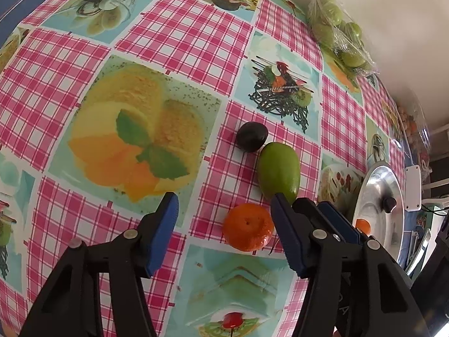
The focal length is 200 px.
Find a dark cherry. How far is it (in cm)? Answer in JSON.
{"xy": [251, 137], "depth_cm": 15.4}
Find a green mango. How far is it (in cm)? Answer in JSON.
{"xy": [279, 173], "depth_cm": 14.1}
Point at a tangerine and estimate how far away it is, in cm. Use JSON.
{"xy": [248, 227], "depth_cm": 12.4}
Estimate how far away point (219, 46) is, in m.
0.189
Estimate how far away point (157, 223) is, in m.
0.081
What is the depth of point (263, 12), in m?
0.244
